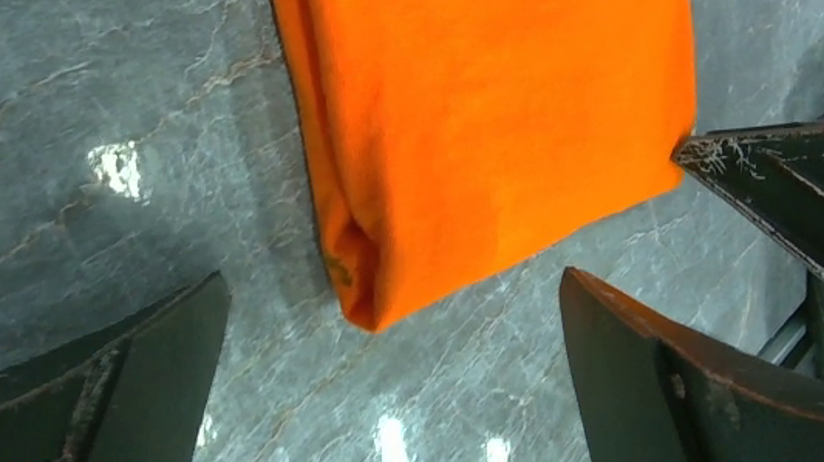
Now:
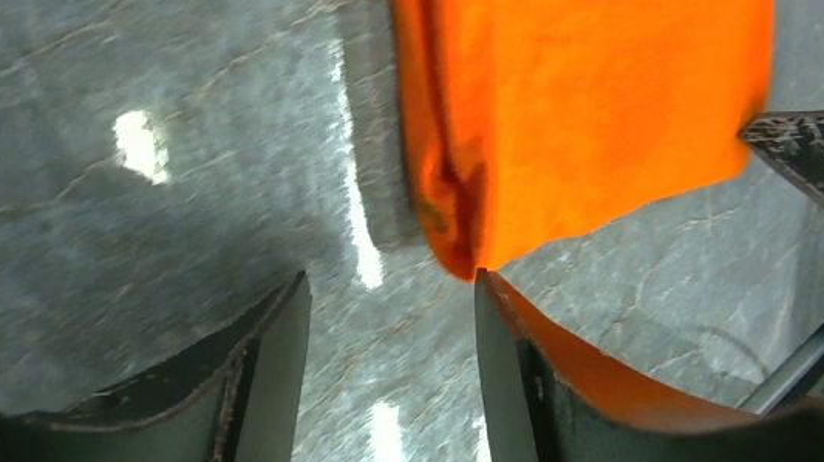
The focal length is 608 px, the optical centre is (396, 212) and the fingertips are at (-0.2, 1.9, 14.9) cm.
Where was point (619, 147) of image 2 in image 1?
[540, 179]
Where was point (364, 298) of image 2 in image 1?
[291, 355]
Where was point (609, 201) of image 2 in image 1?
[537, 232]
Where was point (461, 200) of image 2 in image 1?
[365, 253]
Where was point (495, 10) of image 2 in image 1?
[388, 68]
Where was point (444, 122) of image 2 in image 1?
[341, 182]
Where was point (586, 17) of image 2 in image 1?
[493, 61]
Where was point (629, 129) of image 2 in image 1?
[549, 160]
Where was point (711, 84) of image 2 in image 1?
[634, 105]
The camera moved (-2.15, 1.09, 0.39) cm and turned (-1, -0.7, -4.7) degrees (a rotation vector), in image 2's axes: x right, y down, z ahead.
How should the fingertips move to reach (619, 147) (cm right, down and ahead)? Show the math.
In image 1: (540, 179)
Lens distortion: small
With the camera's turn undone = (540, 179) rotated by (1, 0.7, 4.7) degrees = (551, 181)
Parallax in x = 551 - 619 = -68 px
Pixels from centre = 551 - 396 = 155 px
Depth = (focal length * move right - pixels from centre * move ahead) / parallax = (608 * (-2.15) - 155 * 0.39) / (-68) = (-1307.2 - 60.45) / (-68) = -1367.65 / (-68) = 20.1 cm
Right of the camera = (x - centre x) * depth / focal length = (619 - 396) * 20.1 / 608 = 7.4 cm
Down from the camera = (y - centre y) * depth / focal length = (147 - 212) * 20.1 / 608 = -2.1 cm
Offset = (right, down, depth) - fingertips = (7.4, -2.1, 20.1) - (-0.2, 1.9, 14.9) = (7.6, -4.0, 5.2) cm
Between the fingers? no
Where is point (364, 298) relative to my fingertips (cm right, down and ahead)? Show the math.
In image 1: (291, 355)
Lens distortion: small
With the camera's turn undone = (291, 355) rotated by (1, 0.7, 4.7) degrees = (288, 335)
Parallax in x = 288 - 364 = -76 px
Pixels from centre = 288 - 396 = -108 px
Depth = (focal length * move right - pixels from centre * move ahead) / parallax = (608 * (-2.15) - (-108) * 0.39) / (-76) = (-1307.2 - (-42.12)) / (-76) = -1265.08 / (-76) = 16.6 cm
Right of the camera = (x - centre x) * depth / focal length = (364 - 396) * 16.6 / 608 = -0.9 cm
Down from the camera = (y - centre y) * depth / focal length = (298 - 212) * 16.6 / 608 = 2.3 cm
Offset = (right, down, depth) - fingertips = (-0.9, 2.3, 16.6) - (-0.2, 1.9, 14.9) = (-0.7, 0.4, 1.7) cm
Between the fingers? maybe
